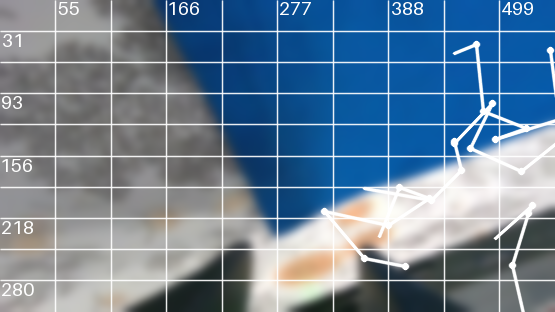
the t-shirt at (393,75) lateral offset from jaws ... right: 3.0 centimeters
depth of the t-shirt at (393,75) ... 12.9 centimeters
